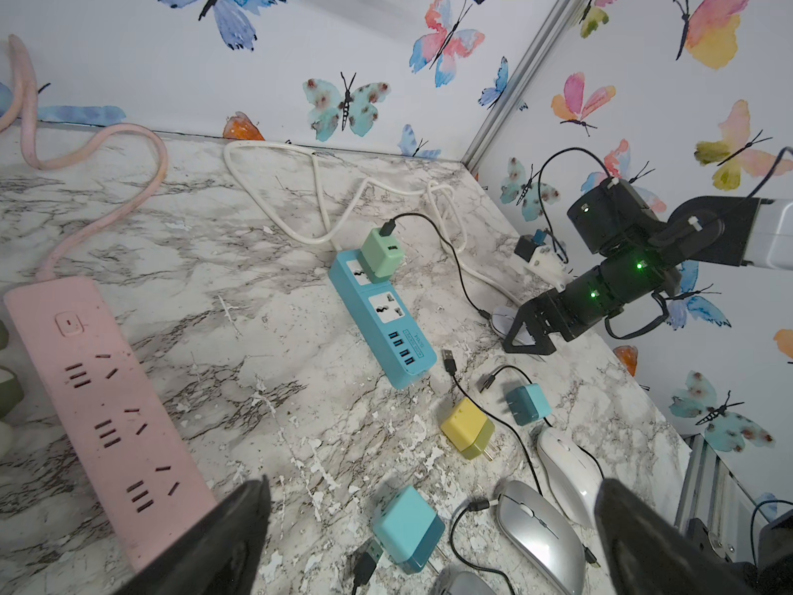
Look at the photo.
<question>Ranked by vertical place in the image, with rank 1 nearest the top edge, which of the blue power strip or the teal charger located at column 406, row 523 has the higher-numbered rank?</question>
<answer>the teal charger</answer>
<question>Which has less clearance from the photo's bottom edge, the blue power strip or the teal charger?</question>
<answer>the teal charger</answer>
